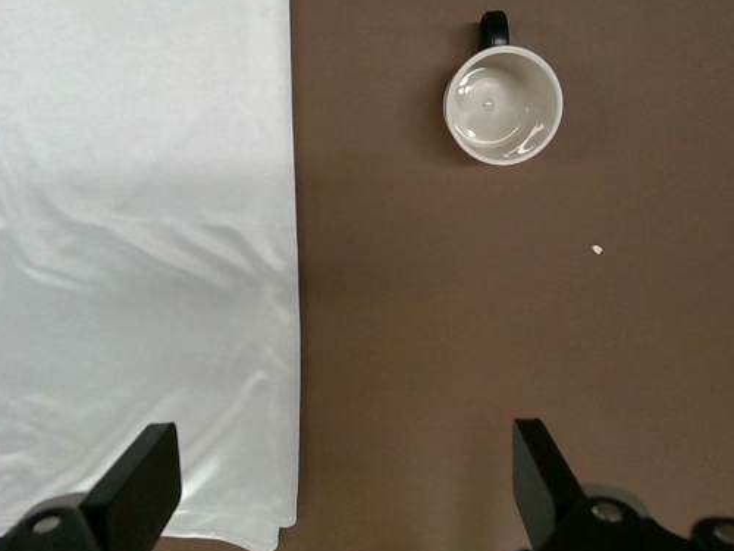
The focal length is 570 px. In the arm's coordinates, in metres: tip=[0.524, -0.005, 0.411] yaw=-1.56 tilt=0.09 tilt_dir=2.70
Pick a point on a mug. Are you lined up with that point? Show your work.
Mug: pixel (504, 99)
Going straight down, the gripper lands at: (386, 202)
Error right in the picture ≈ 0.114 m
Error up in the picture ≈ 0.100 m
Picture right, in the arm's axes = (cos(yaw), sin(yaw)) = (cos(-1.56), sin(-1.56)) = (0.011, -1.000)
Picture up, in the arm's axes = (-sin(yaw), cos(yaw)) = (1.000, 0.011)
Move = error right × picture right + error up × picture up = 0.114 × (0.011, -1.000) + 0.100 × (1.000, 0.011) = (0.101, -0.113) m
New position = tip + move = (0.524, -0.005) + (0.101, -0.113) = (0.625, -0.118) m
Distance to move = √(0.101² + (-0.113)²) = 0.152 m
Lined up (within 0.02 m)? 0.152 ≥ 0.02, so no
